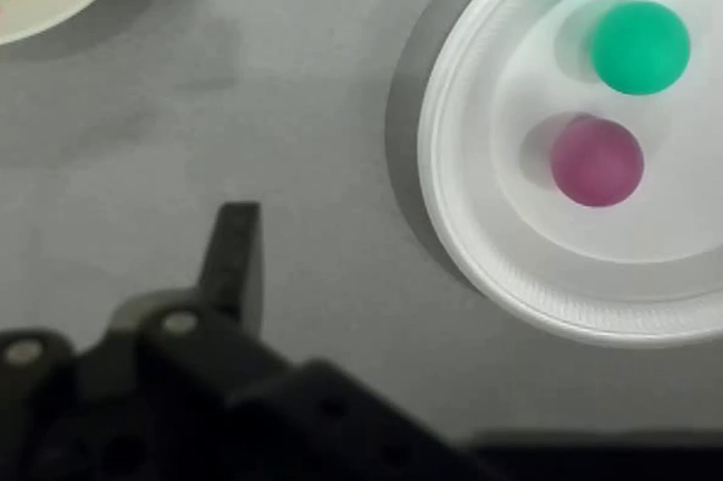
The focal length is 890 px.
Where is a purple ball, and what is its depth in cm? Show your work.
Location: (595, 154)
Opposite edges: (563, 129), (630, 195)
Size in pixels = √((630 − 563)² + (195 − 129)²) = 94 px
Physical size ≈ 3.9 cm
Distance from the camera = focal length × physical size ÷ size in pixels = 890 × 3.9 ÷ 94 = 36.9 cm
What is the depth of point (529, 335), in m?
0.46
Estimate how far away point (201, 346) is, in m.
0.11
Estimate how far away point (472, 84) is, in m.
0.38
